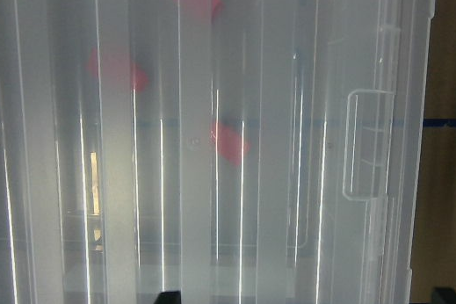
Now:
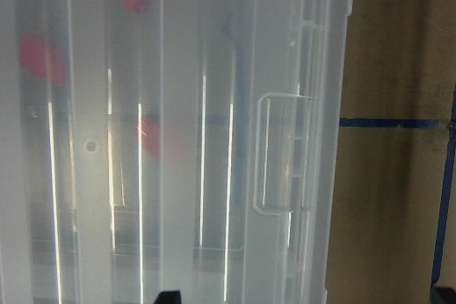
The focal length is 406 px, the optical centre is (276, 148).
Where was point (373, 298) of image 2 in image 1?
[423, 291]
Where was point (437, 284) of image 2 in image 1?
out of view
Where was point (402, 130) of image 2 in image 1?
[449, 129]
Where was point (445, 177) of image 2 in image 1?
out of view
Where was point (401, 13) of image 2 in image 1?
[446, 20]
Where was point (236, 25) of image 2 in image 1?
[300, 33]
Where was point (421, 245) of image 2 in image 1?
out of view
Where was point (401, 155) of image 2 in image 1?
[447, 152]
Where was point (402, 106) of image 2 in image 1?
[448, 107]
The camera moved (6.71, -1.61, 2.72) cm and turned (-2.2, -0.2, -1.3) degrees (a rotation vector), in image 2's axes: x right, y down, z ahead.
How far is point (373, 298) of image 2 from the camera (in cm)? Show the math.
In image 1: (423, 291)
Lens distortion: small
With the camera's turn undone = (423, 291) rotated by (2.2, 0.2, 1.3) degrees = (420, 277)
Shift in x = 420 - 373 = 47 px
Pixels from centre = 420 - 276 = 144 px
Depth = (focal length · move right - pixels from centre · move ahead) / shift = (406 · 6.71 - 144 · 2.72) / 47 = (2724.26 - 391.68) / 47 = 2332.58 / 47 = 49.6 cm
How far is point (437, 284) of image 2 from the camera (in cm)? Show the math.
In image 1: out of view, so can't triangulate
Estimated depth ≈ 49.6 cm
